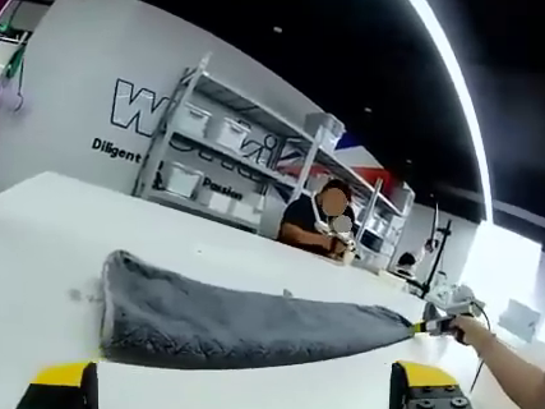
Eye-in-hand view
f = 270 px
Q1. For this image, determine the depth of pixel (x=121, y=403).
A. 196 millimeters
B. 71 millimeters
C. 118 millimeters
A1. C

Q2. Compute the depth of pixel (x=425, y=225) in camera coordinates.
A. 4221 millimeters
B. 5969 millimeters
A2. B

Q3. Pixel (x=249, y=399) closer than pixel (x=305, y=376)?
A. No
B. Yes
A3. B

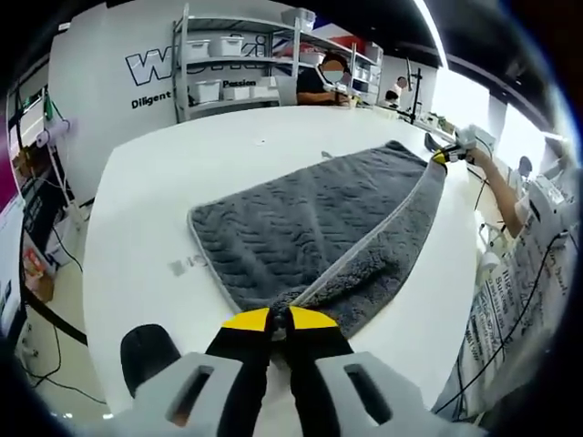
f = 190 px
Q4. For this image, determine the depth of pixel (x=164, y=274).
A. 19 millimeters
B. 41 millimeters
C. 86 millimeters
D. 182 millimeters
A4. D

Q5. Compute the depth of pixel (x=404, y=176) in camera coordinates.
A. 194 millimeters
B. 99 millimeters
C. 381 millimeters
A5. C

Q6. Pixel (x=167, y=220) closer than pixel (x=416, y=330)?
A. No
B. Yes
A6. A

